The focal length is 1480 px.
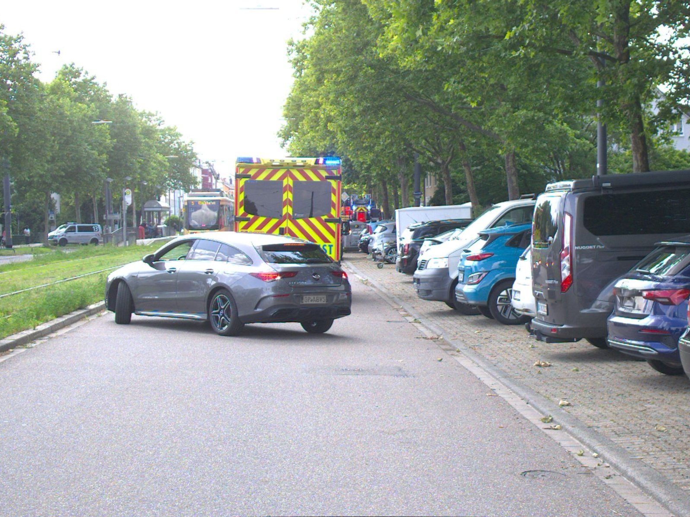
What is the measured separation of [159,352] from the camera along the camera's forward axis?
17585 mm

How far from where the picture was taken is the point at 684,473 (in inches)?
357

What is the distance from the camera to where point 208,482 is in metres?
8.96

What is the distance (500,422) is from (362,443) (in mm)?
1800

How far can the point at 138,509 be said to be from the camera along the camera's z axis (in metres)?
8.06

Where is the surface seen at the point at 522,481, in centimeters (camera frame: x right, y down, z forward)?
(109, 137, 909)

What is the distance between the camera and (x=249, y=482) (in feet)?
29.6

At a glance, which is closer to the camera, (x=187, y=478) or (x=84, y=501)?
(x=84, y=501)

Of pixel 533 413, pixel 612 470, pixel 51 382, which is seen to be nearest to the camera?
pixel 612 470

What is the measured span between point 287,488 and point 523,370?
7664 mm

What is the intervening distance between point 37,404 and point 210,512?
192 inches

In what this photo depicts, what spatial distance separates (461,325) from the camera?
2314 cm

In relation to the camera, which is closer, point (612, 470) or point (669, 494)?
point (669, 494)

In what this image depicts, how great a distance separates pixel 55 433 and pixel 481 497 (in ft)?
12.1

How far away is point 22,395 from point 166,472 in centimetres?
440

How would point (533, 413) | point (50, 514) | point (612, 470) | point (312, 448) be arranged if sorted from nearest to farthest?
1. point (50, 514)
2. point (612, 470)
3. point (312, 448)
4. point (533, 413)

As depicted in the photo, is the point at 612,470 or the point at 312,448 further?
the point at 312,448

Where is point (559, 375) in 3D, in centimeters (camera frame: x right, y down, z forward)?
(223, 121, 1535)

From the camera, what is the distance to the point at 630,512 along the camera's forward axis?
8.19m

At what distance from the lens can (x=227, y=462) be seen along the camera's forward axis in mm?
9703

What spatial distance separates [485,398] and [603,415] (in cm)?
170

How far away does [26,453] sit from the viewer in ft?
32.6

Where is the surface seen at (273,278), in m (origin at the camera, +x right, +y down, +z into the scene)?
(-0.98, 0.27, 20.20)
